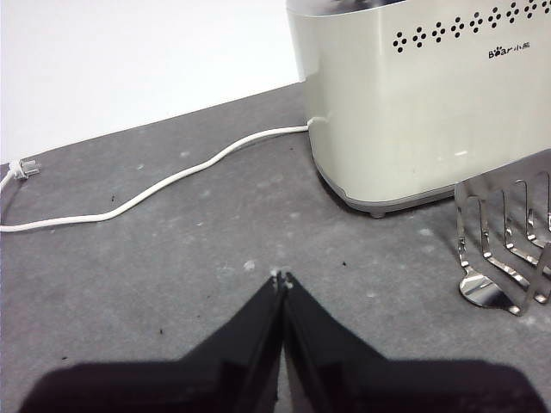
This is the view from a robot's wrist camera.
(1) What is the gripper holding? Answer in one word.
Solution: Nothing
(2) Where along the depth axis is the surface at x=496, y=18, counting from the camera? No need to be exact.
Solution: ~257 millimetres
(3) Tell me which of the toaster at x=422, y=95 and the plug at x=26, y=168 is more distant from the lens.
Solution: the plug
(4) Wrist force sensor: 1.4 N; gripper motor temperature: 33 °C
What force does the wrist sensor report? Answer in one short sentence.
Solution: The wrist sensor reports a force of 1.4 N.
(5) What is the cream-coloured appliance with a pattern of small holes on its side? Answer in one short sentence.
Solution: It is a toaster.
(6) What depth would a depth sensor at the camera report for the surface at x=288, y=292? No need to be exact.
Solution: ~114 millimetres
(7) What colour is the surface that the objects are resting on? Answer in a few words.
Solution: Dark grey
